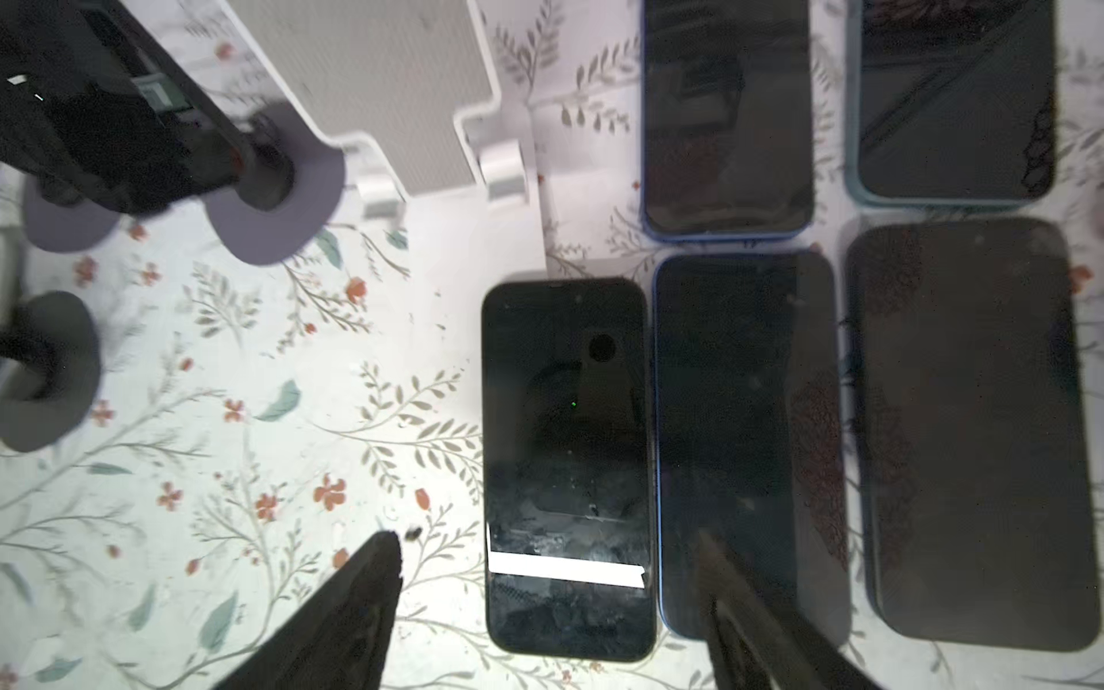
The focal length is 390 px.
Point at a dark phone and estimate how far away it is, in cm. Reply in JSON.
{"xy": [749, 463], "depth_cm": 15.5}
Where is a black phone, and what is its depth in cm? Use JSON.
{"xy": [968, 391], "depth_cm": 14.6}
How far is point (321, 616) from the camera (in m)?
0.066
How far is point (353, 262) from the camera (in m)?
0.198
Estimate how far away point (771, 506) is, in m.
0.153
